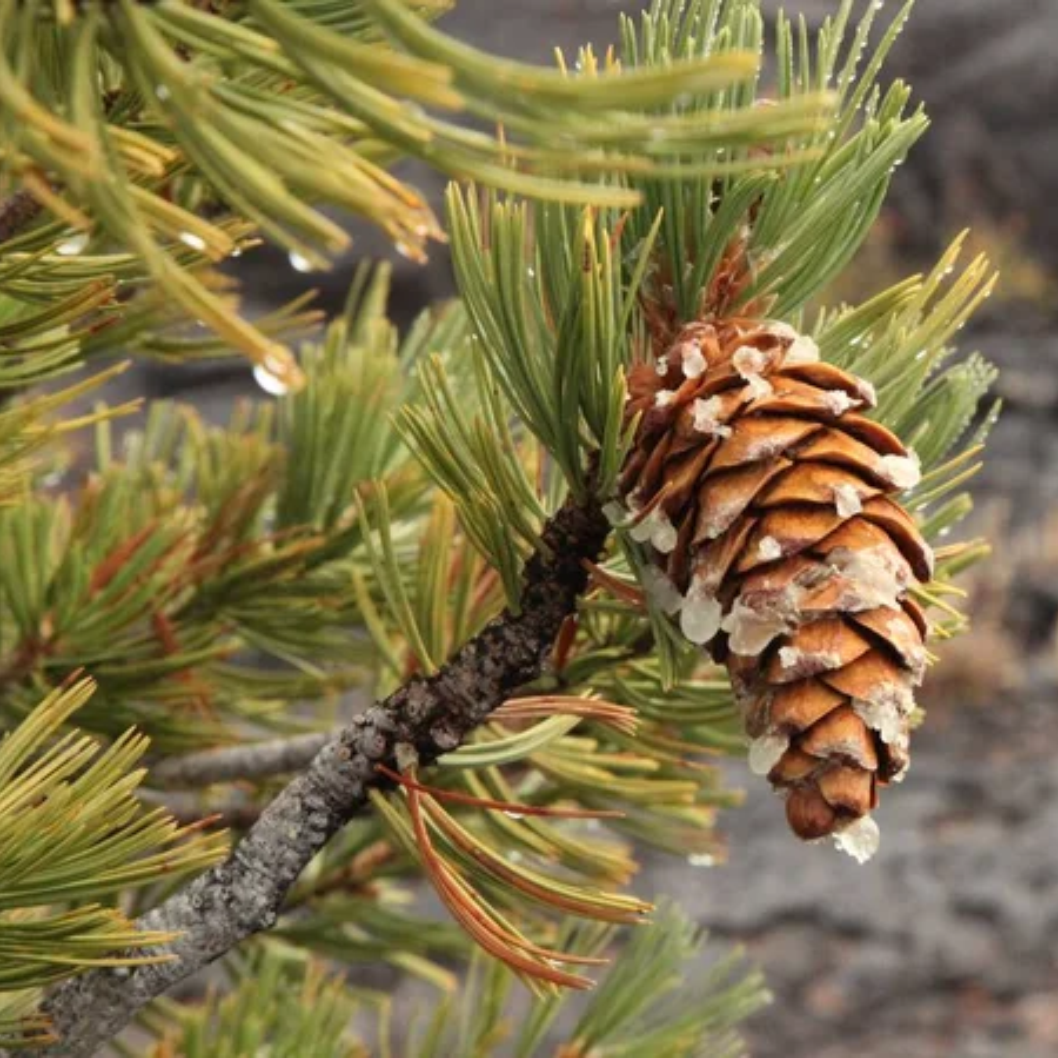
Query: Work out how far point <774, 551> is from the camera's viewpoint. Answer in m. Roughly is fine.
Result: 0.44
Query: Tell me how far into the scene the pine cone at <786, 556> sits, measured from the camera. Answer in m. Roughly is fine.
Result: 0.44
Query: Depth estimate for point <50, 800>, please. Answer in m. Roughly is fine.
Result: 0.46
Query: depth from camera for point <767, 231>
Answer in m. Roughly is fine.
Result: 0.49
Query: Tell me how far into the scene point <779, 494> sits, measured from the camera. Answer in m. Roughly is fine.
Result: 0.44
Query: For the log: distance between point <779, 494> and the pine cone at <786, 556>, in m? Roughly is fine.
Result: 0.01
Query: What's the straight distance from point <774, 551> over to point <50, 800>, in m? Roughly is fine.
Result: 0.14
